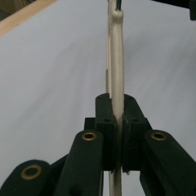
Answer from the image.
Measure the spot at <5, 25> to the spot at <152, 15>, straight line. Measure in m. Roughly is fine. The spot at <5, 25> and the spot at <152, 15> sit about 0.39 meters from each other.
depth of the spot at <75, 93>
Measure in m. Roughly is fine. The z-distance from the camera to the spot at <75, 93> is 0.30 meters.
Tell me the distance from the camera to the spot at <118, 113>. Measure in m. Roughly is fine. Measured from the camera, the spot at <118, 113> is 0.09 meters away.
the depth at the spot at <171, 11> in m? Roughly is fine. From the viewpoint of this photo, the spot at <171, 11> is 0.44 meters away.
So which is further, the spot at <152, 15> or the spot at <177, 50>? Of the spot at <152, 15> and the spot at <177, 50>, the one farther from the camera is the spot at <152, 15>.
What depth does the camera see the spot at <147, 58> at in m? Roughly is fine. In this image, the depth of the spot at <147, 58> is roughly 0.34 meters.
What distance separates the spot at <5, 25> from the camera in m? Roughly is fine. From where the picture was taken, the spot at <5, 25> is about 0.48 meters away.
